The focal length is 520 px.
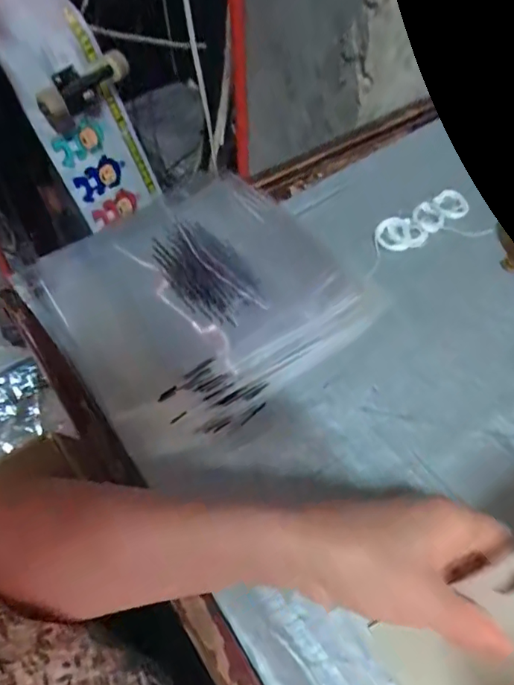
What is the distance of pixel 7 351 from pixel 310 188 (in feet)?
2.86

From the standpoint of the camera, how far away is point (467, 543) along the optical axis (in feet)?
0.95

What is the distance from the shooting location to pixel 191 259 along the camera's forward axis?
49.9 cm

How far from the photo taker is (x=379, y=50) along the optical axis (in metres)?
0.62

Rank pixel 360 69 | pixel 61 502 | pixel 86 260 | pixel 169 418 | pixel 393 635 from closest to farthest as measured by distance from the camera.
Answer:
pixel 61 502 → pixel 393 635 → pixel 169 418 → pixel 86 260 → pixel 360 69

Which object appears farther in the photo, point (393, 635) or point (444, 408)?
point (444, 408)

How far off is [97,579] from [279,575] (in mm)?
97

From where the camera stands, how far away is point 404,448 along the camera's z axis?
0.41 m

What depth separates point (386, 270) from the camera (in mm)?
513

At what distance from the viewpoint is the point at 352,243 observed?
0.53 metres

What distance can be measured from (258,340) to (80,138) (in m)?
0.87

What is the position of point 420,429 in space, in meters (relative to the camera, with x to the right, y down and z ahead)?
(0.130, 0.069, 0.415)

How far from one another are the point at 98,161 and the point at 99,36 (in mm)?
309

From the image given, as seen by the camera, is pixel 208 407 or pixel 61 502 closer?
pixel 61 502

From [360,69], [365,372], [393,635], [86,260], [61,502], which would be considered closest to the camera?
[61,502]

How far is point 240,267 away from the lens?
492 mm

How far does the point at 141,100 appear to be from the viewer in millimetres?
1807

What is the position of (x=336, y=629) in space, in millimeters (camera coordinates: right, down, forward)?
(49, 178, 324)

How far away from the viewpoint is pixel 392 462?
1.301 feet

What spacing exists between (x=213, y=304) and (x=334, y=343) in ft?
0.37

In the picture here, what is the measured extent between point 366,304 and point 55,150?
902 millimetres

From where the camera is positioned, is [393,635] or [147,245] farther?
[147,245]

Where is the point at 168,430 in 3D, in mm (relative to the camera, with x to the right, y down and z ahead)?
(-67, 67, 395)
